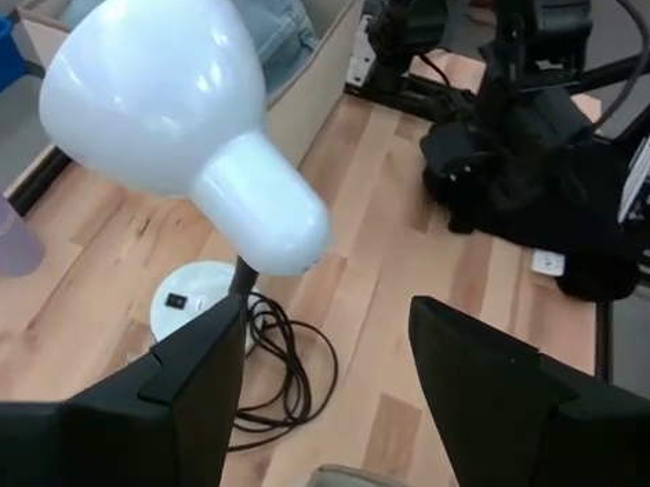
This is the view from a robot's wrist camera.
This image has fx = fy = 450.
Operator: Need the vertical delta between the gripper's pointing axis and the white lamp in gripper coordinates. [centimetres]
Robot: 5 centimetres up.
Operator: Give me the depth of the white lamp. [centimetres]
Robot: Estimated at 21 centimetres.
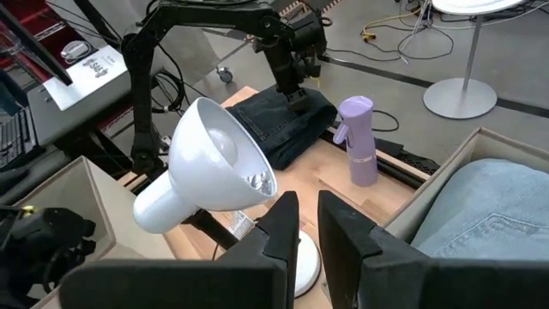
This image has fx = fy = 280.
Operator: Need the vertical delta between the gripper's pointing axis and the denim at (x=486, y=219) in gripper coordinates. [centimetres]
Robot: 11 centimetres down.
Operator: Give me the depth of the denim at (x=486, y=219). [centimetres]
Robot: Estimated at 29 centimetres.
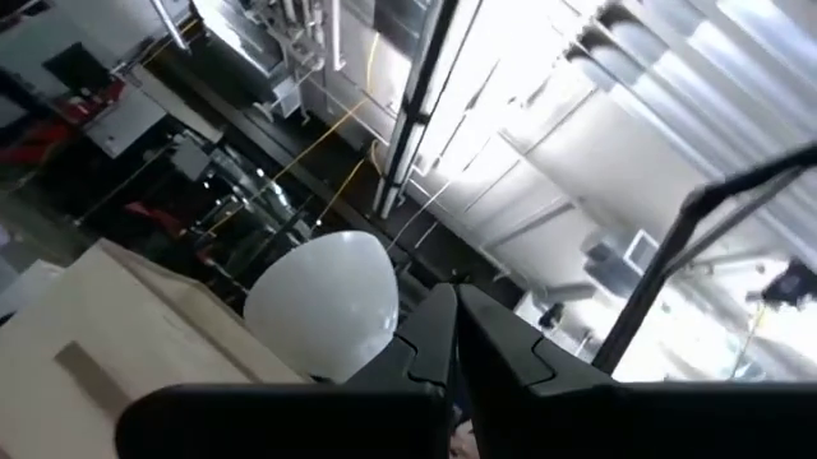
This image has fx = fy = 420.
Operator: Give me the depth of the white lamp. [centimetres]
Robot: Estimated at 30 centimetres.
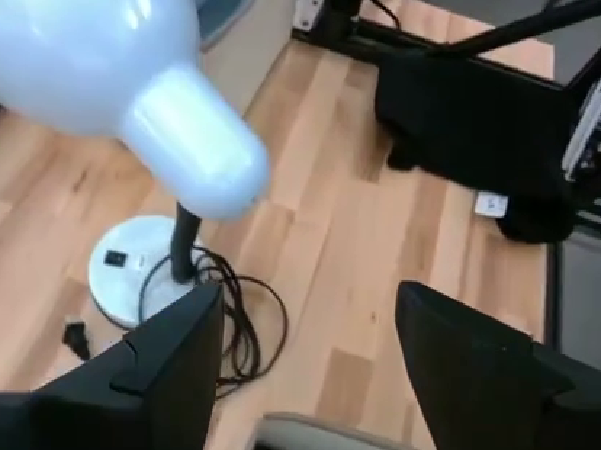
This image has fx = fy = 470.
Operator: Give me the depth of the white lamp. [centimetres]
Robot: Estimated at 21 centimetres.
